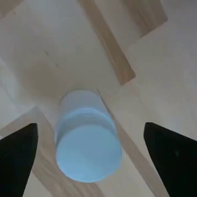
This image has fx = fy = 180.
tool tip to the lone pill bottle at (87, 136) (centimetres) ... 2
